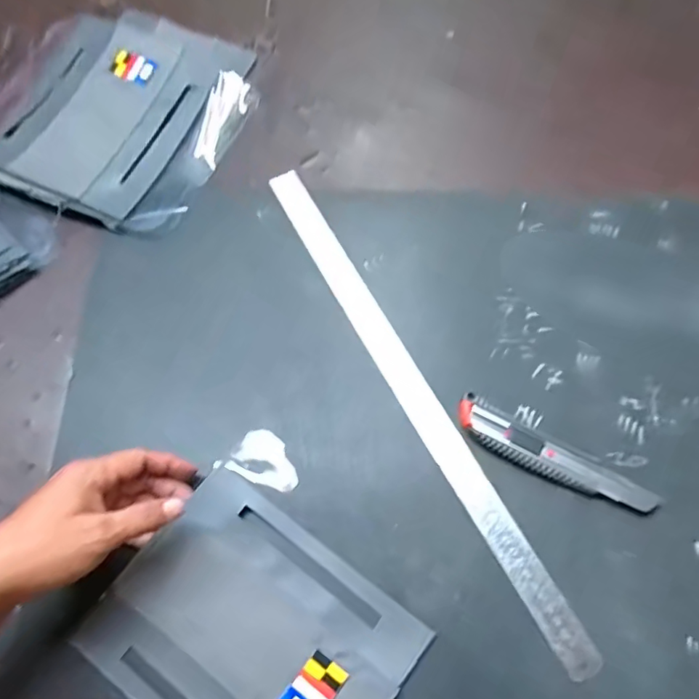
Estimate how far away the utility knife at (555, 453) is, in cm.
44.0
